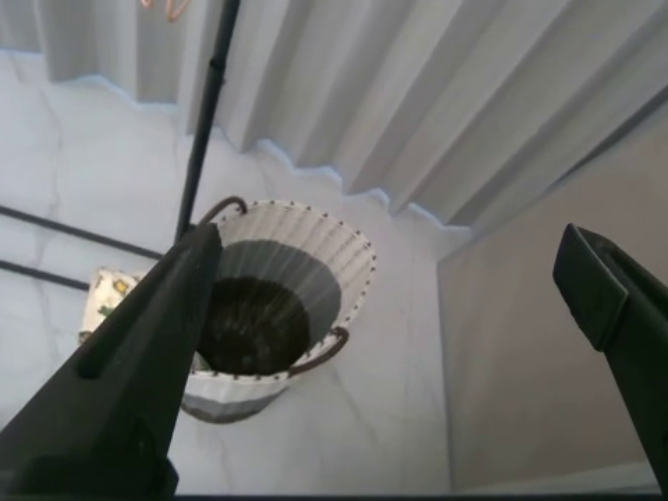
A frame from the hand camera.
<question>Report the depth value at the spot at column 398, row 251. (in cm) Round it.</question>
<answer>Roughly 161 cm from the viewpoint.</answer>
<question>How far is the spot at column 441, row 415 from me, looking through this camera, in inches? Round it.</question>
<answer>53 in or so.</answer>
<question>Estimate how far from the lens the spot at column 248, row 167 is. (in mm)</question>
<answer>It's roughly 1547 mm from the lens.</answer>
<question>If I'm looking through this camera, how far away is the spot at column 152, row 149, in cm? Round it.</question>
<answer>Roughly 144 cm.</answer>
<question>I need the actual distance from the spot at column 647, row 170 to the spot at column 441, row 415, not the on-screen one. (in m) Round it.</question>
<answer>0.87 m or so.</answer>
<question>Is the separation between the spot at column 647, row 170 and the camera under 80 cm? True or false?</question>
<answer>false</answer>
